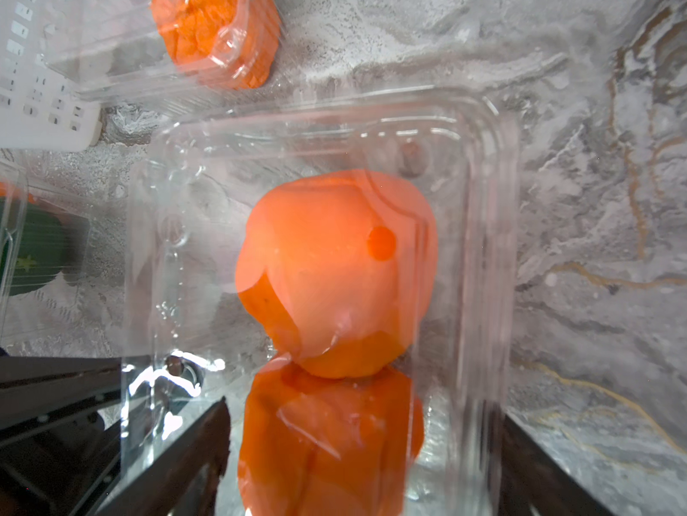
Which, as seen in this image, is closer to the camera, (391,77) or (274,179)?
(391,77)

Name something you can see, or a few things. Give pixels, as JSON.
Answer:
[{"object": "clear container", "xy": [485, 178]}]

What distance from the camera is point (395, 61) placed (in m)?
0.152

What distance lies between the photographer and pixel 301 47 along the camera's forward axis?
0.176 m

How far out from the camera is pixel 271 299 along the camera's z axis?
0.105 m

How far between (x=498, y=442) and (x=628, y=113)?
5.11 inches

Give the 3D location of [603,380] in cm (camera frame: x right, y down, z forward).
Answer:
(10.5, 4.6, 11.6)

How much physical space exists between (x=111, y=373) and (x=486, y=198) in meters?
0.176

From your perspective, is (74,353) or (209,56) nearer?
(209,56)

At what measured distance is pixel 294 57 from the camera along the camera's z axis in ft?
0.581

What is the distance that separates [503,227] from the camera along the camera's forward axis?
13.1 cm

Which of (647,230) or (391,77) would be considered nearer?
(647,230)

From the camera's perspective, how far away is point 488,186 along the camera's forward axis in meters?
0.134

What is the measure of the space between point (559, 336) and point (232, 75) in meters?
0.204

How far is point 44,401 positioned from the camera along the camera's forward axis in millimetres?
105

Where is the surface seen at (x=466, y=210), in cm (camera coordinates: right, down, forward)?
(5.9, -2.1, 13.7)

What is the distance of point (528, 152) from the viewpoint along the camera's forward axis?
0.127 metres

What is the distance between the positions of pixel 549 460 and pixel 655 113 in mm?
130
